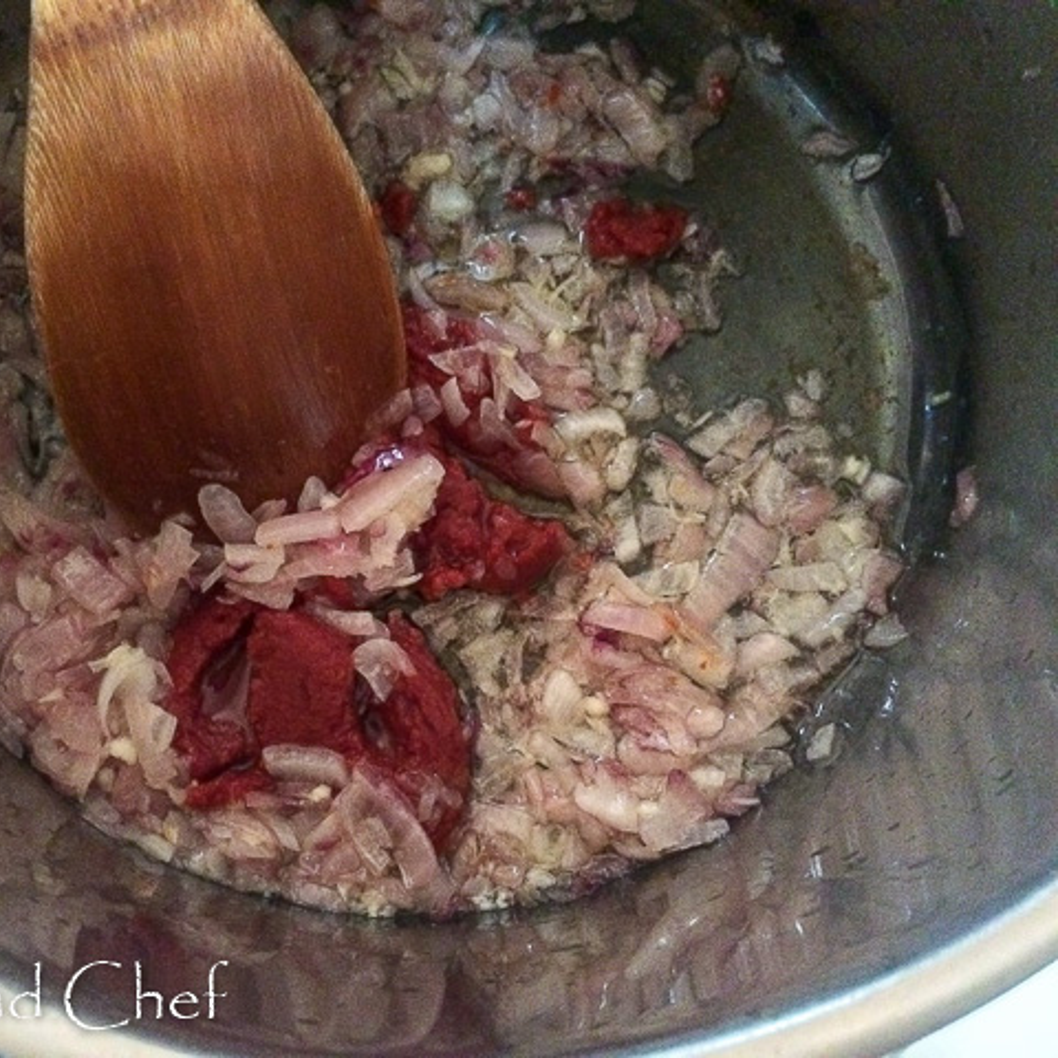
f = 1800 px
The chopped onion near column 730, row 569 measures 10 millimeters across.
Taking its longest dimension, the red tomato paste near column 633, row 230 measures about 18 millimeters.
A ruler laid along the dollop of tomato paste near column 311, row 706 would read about 51 millimeters.
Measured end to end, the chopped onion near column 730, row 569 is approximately 21 millimeters.
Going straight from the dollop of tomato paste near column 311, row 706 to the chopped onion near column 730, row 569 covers 80 millimeters.
